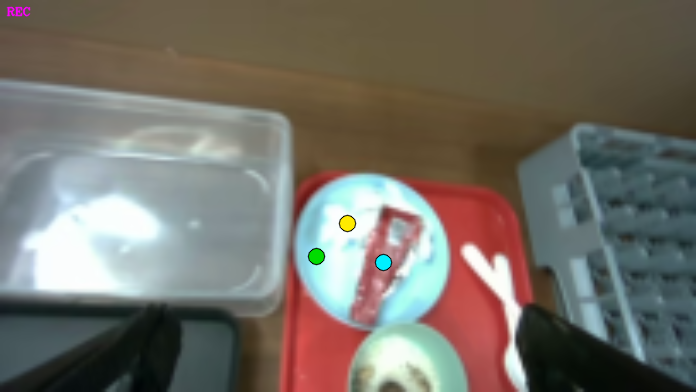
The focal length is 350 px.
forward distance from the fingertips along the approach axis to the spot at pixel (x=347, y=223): 30.5 cm
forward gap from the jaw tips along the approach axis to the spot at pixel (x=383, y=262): 24.7 cm
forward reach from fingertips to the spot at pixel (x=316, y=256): 26.6 cm
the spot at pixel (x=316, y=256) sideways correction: Left 3.9 cm
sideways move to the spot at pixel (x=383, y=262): Right 3.7 cm
